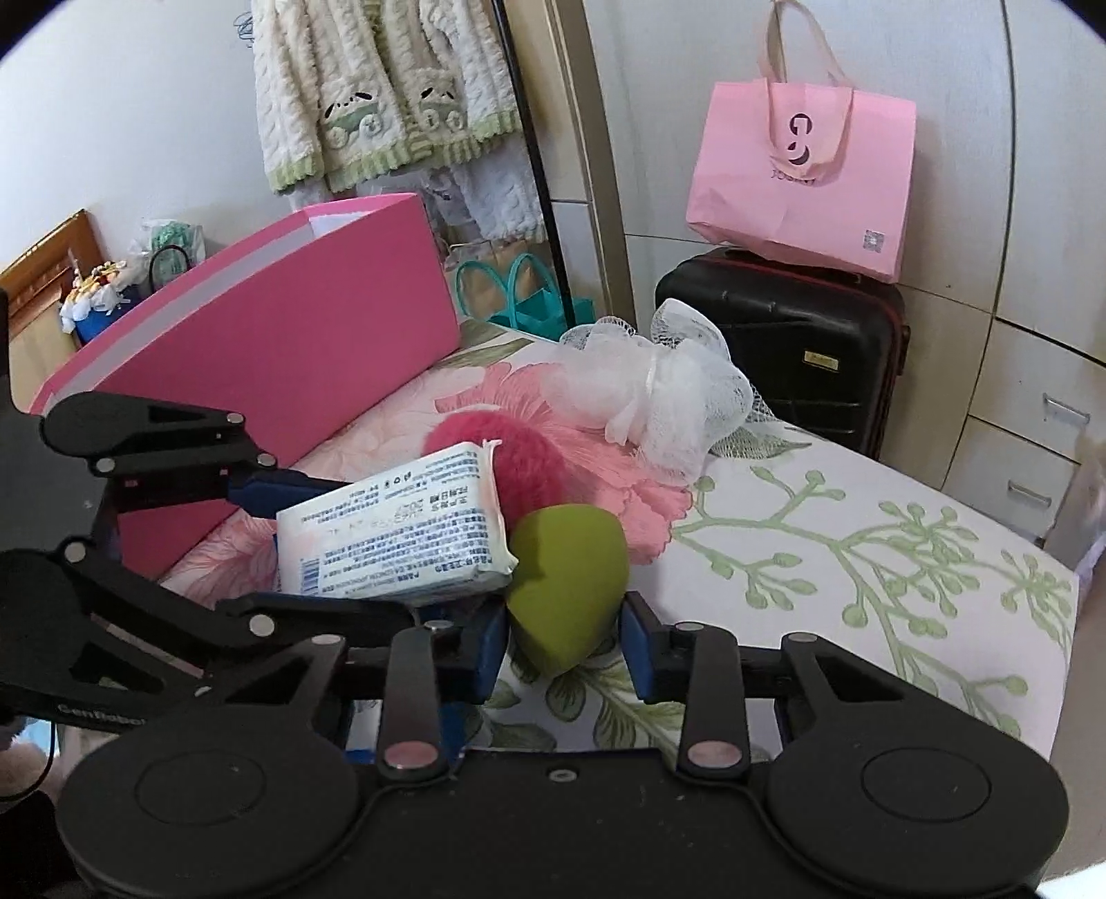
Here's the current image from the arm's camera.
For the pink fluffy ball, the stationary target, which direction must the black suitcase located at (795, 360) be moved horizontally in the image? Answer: left
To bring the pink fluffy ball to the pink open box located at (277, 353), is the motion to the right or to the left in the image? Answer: left
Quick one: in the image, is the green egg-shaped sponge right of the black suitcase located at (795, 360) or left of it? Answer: left
